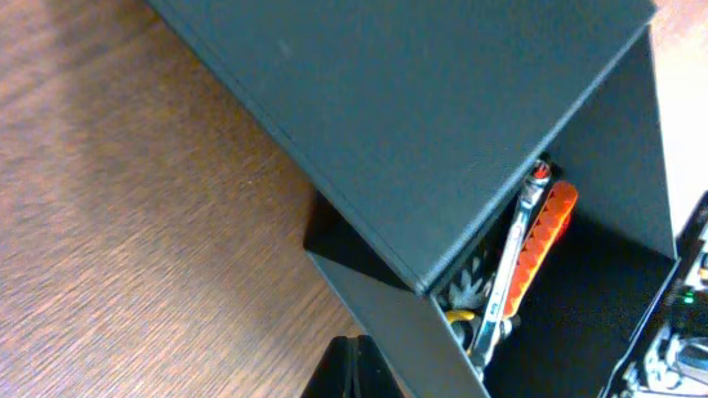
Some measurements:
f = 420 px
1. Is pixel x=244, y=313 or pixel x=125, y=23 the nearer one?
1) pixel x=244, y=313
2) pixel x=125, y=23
2)
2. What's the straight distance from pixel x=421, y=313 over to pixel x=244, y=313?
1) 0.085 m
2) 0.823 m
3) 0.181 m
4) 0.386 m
1)
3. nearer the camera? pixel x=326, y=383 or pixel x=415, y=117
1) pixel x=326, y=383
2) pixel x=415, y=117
1)
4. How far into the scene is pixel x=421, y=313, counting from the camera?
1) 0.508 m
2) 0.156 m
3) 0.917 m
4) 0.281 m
2)
